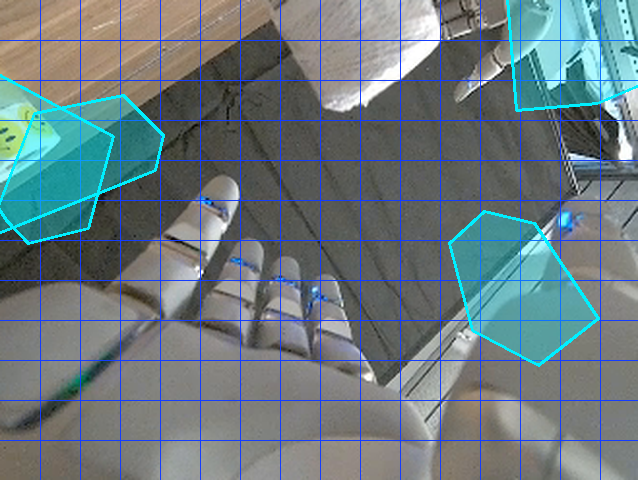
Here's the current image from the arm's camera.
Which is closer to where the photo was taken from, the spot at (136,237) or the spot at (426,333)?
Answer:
The spot at (136,237).
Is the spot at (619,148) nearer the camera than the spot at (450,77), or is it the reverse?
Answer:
The spot at (450,77).
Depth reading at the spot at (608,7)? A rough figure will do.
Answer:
About 1897 mm.
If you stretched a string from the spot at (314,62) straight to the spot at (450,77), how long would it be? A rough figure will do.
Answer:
About 1030 mm.
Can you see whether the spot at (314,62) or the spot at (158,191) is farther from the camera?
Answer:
The spot at (158,191).
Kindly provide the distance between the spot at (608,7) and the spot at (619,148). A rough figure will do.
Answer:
About 742 mm.
